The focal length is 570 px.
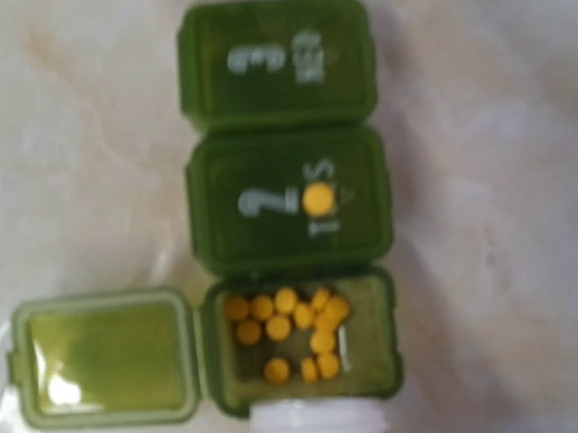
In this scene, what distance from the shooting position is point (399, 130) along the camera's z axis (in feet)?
0.467

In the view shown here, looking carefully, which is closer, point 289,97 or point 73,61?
point 289,97

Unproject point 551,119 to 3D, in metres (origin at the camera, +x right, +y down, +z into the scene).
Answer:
(0.071, -0.026, 0.144)

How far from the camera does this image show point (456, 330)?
5.42 inches

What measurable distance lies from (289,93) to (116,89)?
0.169 feet

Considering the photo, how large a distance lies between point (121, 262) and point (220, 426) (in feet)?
0.154

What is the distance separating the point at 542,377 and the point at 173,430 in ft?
0.311

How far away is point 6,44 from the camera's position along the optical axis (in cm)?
14.2

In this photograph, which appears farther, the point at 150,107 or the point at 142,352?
the point at 150,107

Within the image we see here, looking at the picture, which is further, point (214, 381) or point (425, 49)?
point (425, 49)

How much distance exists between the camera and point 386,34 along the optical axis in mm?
145

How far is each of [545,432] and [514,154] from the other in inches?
2.90

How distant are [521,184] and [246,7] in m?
0.082

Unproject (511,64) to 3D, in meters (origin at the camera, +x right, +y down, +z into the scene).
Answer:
(0.060, -0.042, 0.145)

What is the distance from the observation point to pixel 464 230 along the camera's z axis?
14.0 centimetres

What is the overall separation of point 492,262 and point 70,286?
10.6cm

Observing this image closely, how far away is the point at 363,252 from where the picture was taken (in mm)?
115

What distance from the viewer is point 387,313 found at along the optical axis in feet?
0.382

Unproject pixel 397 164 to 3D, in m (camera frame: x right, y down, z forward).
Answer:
(0.027, -0.013, 0.141)

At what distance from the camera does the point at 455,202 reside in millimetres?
141

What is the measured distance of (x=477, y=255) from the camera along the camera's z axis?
0.458 ft
